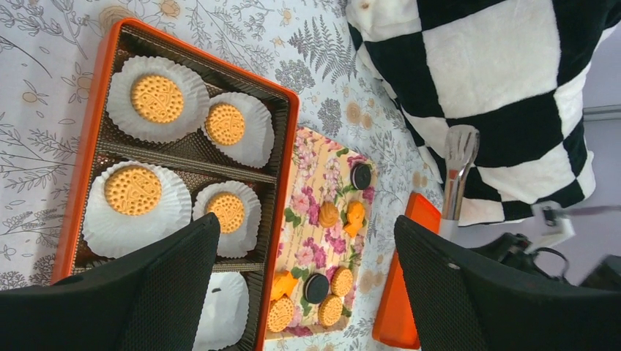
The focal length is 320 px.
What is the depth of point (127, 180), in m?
0.29
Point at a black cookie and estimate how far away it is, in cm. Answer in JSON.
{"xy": [318, 284], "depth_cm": 48.1}
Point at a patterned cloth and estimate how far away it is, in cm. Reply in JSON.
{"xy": [283, 39], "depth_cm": 43.7}
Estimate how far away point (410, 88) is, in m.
0.53
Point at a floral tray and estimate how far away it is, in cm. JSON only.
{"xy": [318, 250], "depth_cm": 49.3}
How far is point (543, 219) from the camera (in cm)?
38.0
